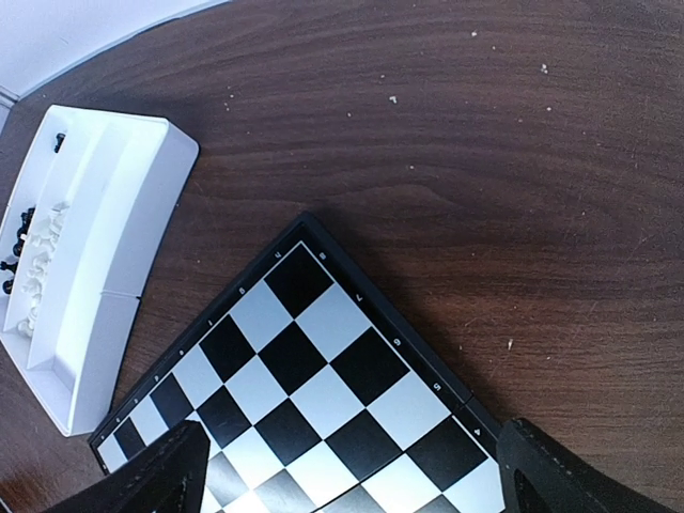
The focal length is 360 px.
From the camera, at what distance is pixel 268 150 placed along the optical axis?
0.251 metres

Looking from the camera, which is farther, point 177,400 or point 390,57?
point 390,57

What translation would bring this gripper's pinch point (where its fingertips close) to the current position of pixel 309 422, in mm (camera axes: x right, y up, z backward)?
(-23, -39, -95)

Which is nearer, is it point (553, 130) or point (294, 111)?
point (553, 130)

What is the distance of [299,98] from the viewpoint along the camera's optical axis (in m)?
0.253

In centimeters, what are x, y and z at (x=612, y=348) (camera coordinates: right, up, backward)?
(15.2, -5.4, -16.4)

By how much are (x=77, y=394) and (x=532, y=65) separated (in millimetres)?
418

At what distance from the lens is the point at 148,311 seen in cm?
25.4

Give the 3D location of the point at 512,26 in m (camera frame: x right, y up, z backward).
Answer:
(0.126, 0.174, -0.220)

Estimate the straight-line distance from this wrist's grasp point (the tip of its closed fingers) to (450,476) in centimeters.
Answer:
10.7

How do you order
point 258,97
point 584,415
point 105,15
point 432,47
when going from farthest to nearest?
point 105,15
point 258,97
point 432,47
point 584,415

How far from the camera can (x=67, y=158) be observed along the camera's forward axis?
1.001 ft

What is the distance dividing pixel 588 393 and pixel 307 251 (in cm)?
18.4

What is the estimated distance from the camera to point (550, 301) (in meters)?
0.181

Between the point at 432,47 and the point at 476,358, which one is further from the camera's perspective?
the point at 432,47

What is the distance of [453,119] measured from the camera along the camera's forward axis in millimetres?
217

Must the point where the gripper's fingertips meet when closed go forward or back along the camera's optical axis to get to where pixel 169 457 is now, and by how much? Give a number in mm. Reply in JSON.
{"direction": "back", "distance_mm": 17}

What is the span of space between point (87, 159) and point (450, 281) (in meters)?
0.383

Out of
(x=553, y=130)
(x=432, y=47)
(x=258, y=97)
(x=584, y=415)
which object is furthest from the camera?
(x=258, y=97)

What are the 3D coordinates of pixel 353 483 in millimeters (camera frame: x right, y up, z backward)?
(3, -127, -173)

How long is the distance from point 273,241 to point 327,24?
0.637 feet

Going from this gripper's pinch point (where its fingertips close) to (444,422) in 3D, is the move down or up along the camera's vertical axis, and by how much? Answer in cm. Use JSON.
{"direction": "down", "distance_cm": 3.2}

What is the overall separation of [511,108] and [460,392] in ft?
0.582

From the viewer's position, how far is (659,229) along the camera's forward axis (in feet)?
0.547

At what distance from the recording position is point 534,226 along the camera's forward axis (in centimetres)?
19.1

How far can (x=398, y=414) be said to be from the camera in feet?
0.577

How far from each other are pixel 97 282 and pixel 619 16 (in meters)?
0.513
